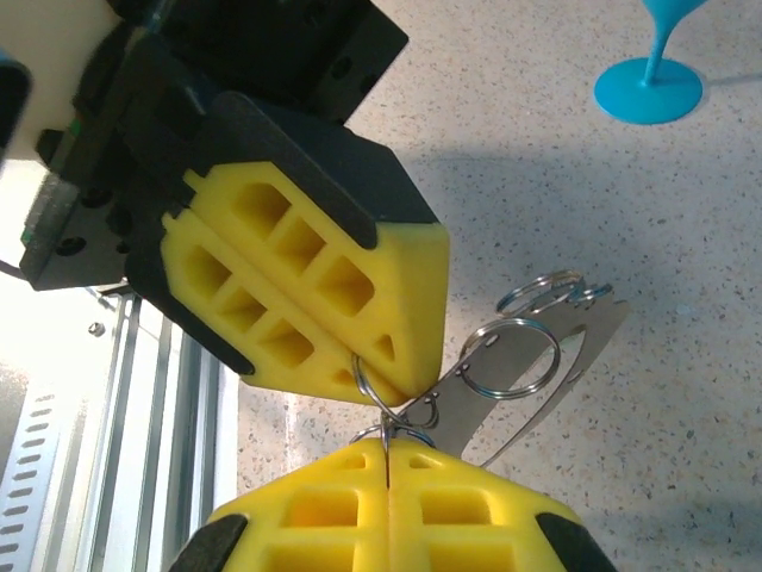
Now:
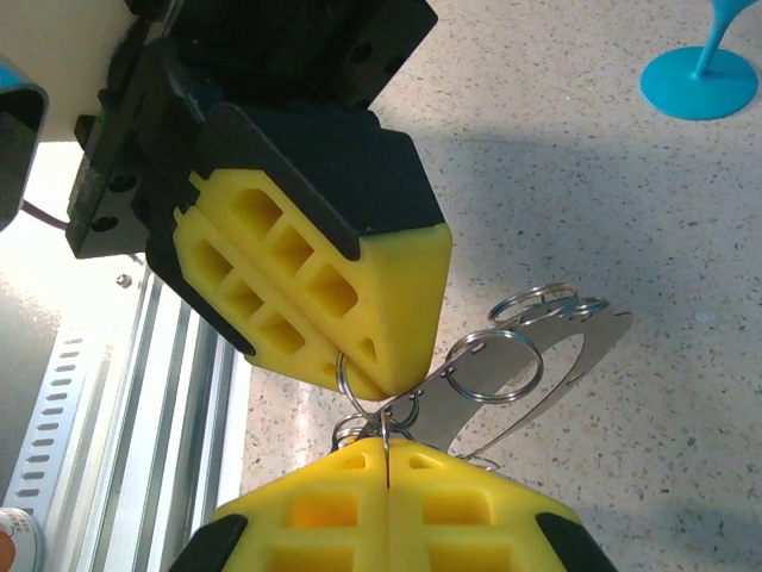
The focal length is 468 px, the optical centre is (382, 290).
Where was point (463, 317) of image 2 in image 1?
[450, 333]
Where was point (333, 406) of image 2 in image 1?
[327, 437]
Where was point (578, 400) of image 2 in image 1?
[574, 405]
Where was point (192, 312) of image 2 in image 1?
[172, 353]
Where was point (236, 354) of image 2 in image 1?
[221, 397]
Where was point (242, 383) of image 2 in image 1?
[229, 424]
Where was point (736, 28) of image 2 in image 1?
[676, 38]
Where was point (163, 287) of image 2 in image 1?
[139, 331]
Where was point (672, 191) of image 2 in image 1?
[637, 192]
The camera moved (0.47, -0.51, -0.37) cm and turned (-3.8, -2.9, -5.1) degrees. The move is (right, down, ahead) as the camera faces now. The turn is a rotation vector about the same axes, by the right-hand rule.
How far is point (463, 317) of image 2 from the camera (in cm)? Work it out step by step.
Match in image 1: (450, 333)
Lens distortion: small
With the camera's turn undone = (450, 333) rotated by (3.8, 2.9, 5.1) degrees = (471, 309)
Parallax in x = 471 - 463 = 8 px, too small to triangulate
Estimated depth ≈ 29.8 cm
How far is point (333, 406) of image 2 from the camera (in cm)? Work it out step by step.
Match in image 1: (327, 437)
Lens distortion: small
With the camera's turn undone = (327, 437) rotated by (3.8, 2.9, 5.1) degrees = (340, 399)
Parallax in x = 340 - 333 = 7 px, too small to triangulate
Estimated depth ≈ 29.0 cm
